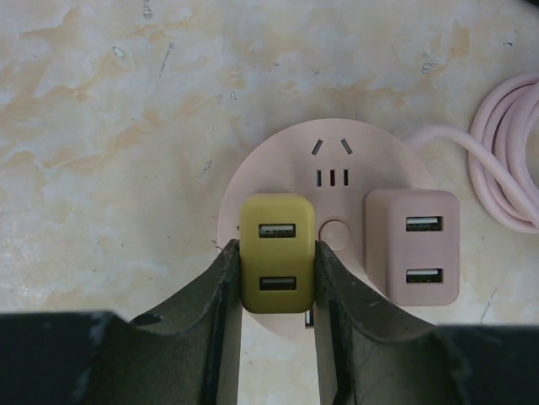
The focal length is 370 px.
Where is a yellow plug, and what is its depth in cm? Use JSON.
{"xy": [277, 242], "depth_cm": 12.2}
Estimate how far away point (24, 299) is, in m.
0.175
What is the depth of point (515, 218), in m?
0.233
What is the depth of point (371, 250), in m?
0.146
